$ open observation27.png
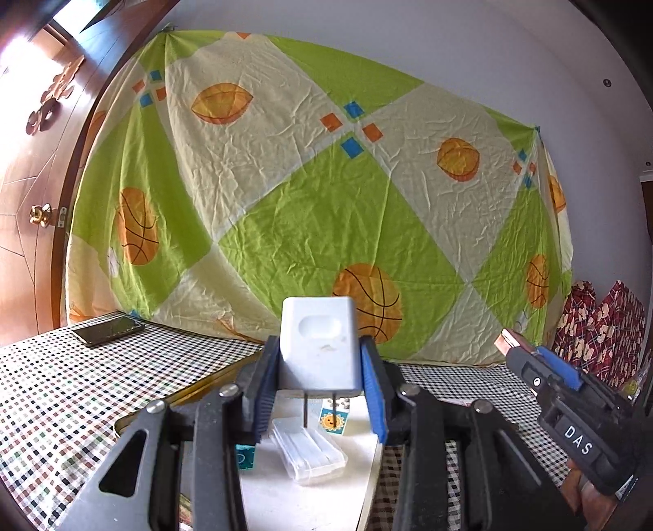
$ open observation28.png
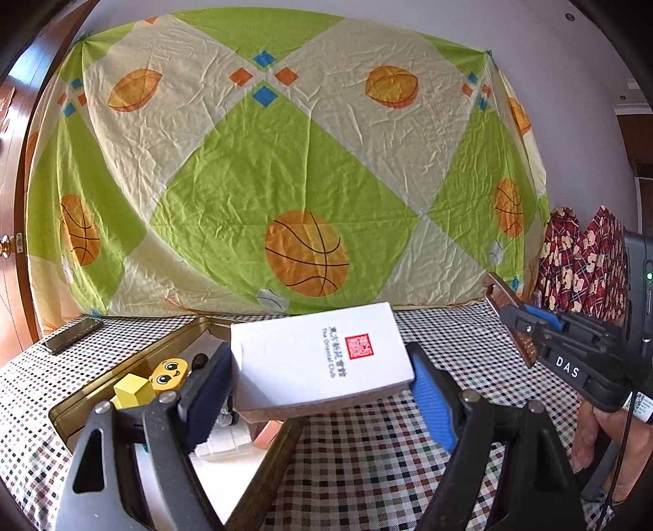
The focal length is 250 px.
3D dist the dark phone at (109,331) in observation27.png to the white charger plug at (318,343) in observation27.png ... 461 millimetres
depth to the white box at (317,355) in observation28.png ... 101 millimetres
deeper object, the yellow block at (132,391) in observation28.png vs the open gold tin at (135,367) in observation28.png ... The open gold tin
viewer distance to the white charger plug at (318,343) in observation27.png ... 107 millimetres
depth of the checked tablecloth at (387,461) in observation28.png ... 168 millimetres
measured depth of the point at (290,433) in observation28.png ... 168 millimetres
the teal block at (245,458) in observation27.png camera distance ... 169 millimetres
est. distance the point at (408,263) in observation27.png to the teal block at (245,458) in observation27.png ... 442 millimetres
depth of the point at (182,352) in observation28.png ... 305 millimetres
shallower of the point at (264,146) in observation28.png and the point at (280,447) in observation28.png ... The point at (280,447) in observation28.png
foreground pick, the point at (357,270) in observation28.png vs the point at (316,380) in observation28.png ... The point at (316,380) in observation28.png
